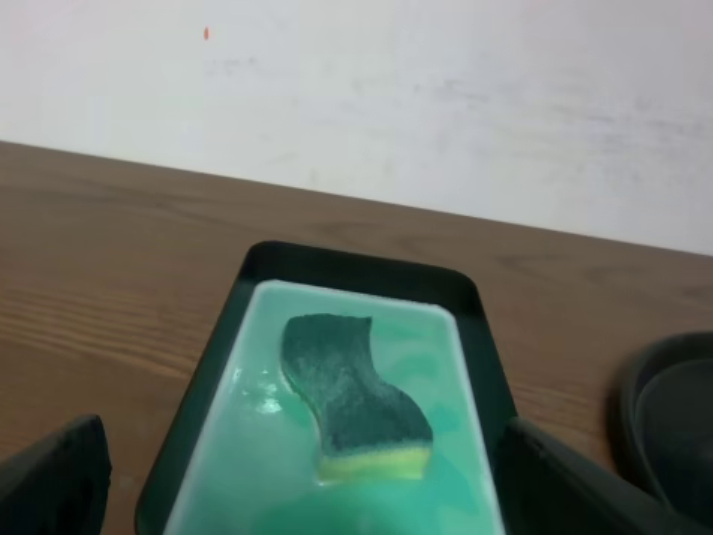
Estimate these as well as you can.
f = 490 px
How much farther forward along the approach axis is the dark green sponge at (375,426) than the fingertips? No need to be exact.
5 in

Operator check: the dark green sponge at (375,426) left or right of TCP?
right

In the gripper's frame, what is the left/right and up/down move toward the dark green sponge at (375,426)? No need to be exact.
right by 2 in and down by 5 in

